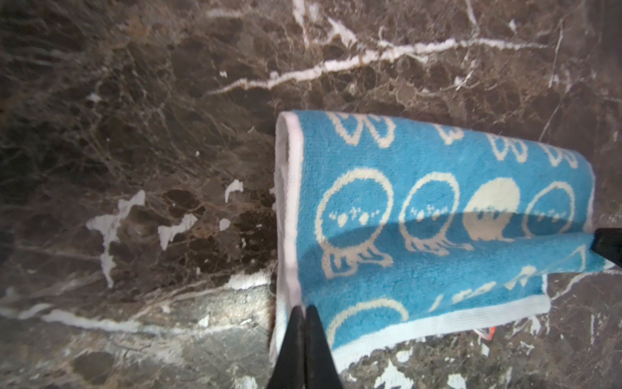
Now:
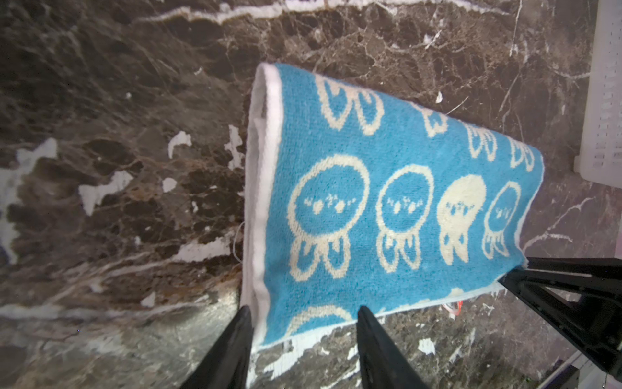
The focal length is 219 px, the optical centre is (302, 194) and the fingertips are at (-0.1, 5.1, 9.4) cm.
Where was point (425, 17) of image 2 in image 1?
[456, 61]
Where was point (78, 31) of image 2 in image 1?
[165, 107]
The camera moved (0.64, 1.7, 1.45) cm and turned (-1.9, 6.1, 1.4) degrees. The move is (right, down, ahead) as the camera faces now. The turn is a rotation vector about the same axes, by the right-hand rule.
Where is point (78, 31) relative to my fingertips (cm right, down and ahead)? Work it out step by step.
Same point in image 1: (165, 107)
Lens distortion: small
Corrected for the turn = (165, 107) rotated by (1.9, -6.1, -1.4) degrees = (125, 95)
Parallax in y = 95 − 31 = 64 px
Pixels from centre = 95 − 194 = -99 px
Depth = (focal length × move down − pixels from centre × move ahead) / parallax = (219 × 1.7 − (-99) × 1.45) / 64 = (372.3 − (-143.55)) / 64 = 515.85 / 64 = 8.1 cm
Right of the camera ≈ -8.3 cm
Down from the camera ≈ -5.6 cm
Offset = (right, down, depth) − fingertips = (-8.3, -5.6, 8.1) − (-0.1, 5.1, 9.4) = (-8.2, -10.7, -1.3) cm
Between the fingers? no
